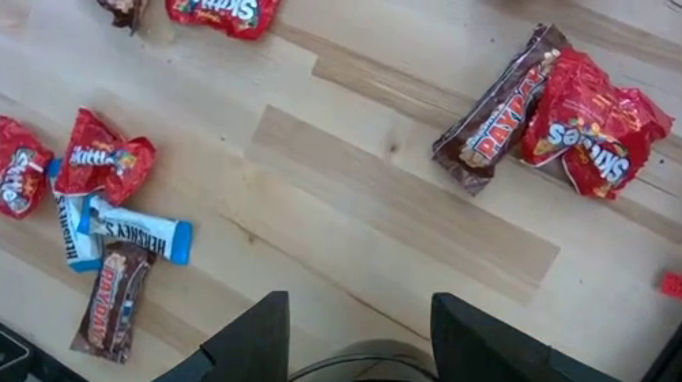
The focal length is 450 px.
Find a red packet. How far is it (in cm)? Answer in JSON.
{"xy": [22, 157], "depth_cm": 34.8}
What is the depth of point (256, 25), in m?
0.298
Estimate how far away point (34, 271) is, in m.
0.379
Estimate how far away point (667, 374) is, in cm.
25.9
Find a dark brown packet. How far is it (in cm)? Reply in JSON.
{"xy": [458, 155], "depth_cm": 27.4}
